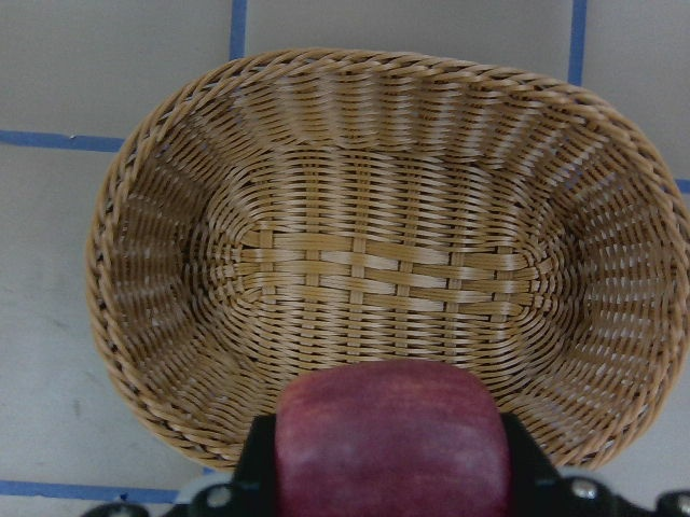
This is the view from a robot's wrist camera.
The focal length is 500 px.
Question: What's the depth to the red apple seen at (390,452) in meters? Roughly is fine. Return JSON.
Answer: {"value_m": 0.13}

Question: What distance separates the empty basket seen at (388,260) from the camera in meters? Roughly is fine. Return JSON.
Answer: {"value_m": 0.33}

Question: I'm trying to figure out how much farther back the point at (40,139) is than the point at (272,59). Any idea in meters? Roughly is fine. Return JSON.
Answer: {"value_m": 0.05}

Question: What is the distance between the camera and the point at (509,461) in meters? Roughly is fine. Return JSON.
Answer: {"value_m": 0.13}

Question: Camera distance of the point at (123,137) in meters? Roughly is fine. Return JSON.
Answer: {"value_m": 0.34}

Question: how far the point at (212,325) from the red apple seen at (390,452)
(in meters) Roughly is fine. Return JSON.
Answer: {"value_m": 0.22}

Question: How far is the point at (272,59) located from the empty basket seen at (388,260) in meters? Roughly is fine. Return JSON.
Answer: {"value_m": 0.14}

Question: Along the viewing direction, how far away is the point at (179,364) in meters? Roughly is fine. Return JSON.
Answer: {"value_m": 0.30}

